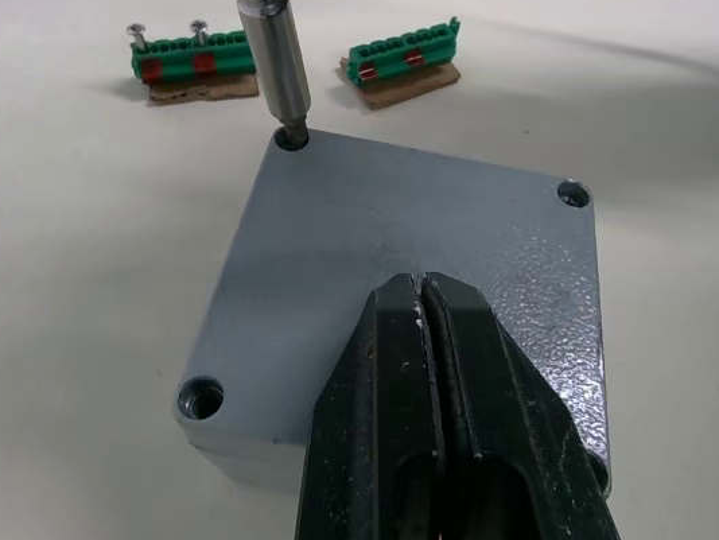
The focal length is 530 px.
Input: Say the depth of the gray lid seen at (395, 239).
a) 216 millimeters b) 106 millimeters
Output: b) 106 millimeters
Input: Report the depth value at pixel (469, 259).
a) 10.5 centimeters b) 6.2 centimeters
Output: a) 10.5 centimeters
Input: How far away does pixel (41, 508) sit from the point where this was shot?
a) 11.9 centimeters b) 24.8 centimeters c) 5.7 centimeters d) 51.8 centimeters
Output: a) 11.9 centimeters
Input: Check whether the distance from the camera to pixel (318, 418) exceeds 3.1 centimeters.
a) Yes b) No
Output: a) Yes
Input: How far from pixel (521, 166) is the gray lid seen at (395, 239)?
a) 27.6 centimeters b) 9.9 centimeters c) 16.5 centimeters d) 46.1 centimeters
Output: b) 9.9 centimeters
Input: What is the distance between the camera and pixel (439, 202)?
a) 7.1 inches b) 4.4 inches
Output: b) 4.4 inches
